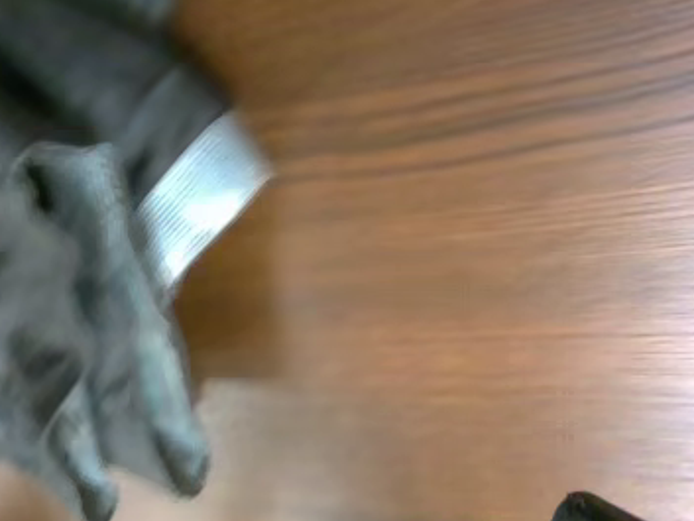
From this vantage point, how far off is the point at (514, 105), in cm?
I'd say 20.4 cm.
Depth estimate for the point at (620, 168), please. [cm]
Depth: 20.7 cm.
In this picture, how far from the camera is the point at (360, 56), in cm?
The camera is 20.6 cm from the point at (360, 56).
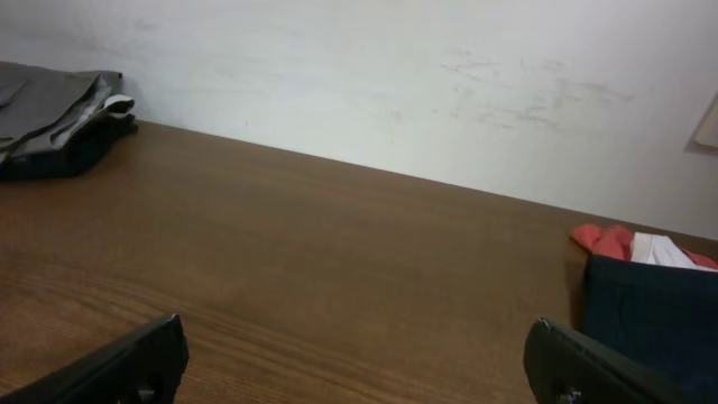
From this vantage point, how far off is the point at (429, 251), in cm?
I'd say 44.5 cm.
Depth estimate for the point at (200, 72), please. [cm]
Depth: 64.5 cm.
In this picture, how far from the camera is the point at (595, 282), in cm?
The camera is 37.6 cm from the point at (595, 282).
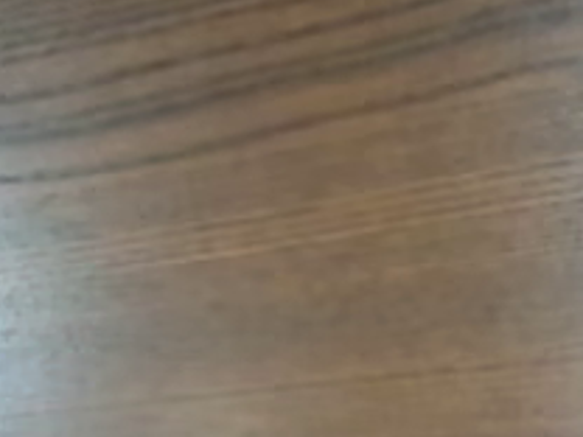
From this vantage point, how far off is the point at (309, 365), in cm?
I'd say 22.3 cm.
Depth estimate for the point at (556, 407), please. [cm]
Depth: 22.0 cm.
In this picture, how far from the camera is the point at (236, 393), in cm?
The camera is 23.3 cm from the point at (236, 393).
